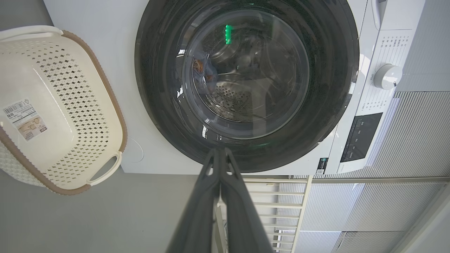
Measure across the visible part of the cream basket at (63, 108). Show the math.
Actual size ≈ 29.3 cm
Edge pixels: (63, 31), (63, 194)
Size in the image = 194 − 31 = 163 px
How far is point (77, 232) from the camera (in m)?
0.439
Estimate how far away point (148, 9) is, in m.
0.317
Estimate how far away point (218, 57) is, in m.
0.417
